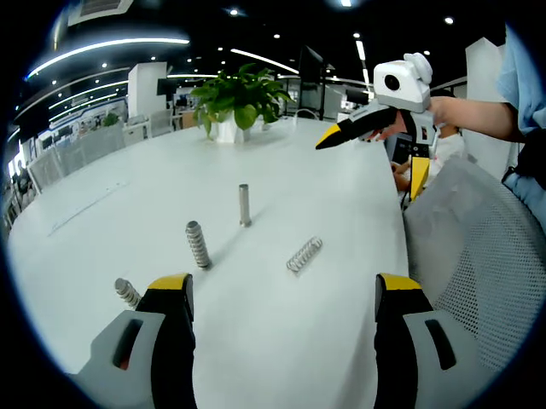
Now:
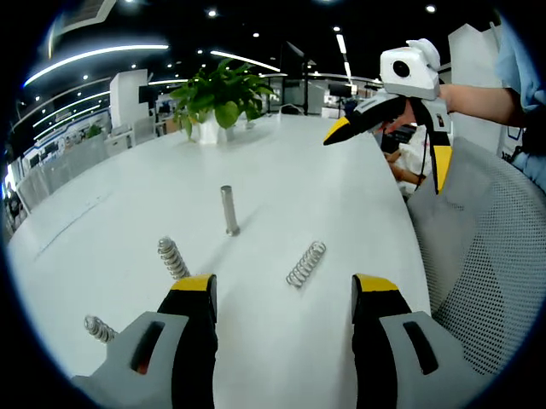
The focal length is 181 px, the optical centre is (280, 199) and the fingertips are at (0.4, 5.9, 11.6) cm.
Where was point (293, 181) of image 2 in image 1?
[302, 184]
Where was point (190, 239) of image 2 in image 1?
[208, 228]
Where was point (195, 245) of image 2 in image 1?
[213, 233]
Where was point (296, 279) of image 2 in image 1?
[294, 265]
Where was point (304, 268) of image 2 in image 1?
[302, 257]
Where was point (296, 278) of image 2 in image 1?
[294, 264]
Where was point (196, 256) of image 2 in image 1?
[213, 242]
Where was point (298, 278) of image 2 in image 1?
[296, 265]
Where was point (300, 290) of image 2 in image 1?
[297, 275]
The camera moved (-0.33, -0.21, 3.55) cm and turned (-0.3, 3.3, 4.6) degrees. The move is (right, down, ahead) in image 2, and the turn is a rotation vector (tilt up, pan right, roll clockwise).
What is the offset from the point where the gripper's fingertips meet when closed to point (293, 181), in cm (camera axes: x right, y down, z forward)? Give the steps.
Same point in image 1: (302, 184)
Lens distortion: small
With the camera's turn undone = (302, 184) rotated by (0.3, -3.3, -4.6) degrees = (290, 182)
Shift in x = 290 - 293 = -3 px, too small to triangulate
Estimated depth ≈ 32.7 cm
Right of the camera = (x - centre x) * depth / focal length = (293 - 280) * 32.7 / 181 = 2.3 cm
Down from the camera = (y - centre y) * depth / focal length = (181 - 199) * 32.7 / 181 = -3.3 cm
From the fingertips = (right, down, depth) - fingertips = (2.3, -3.3, 32.7) - (0.4, 5.9, 11.6) = (1.9, -9.2, 21.1) cm
Between the fingers? no
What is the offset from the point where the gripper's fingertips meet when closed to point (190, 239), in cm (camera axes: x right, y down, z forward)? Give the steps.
Same point in image 1: (208, 228)
Lens distortion: too large to triangulate
Estimated depth ≈ 19.1 cm
Right of the camera ≈ -10.5 cm
Down from the camera ≈ 4.8 cm
From the fingertips = (right, down, depth) - fingertips = (-10.5, 4.8, 19.1) - (0.4, 5.9, 11.6) = (-10.9, -1.1, 7.5) cm
Between the fingers? no
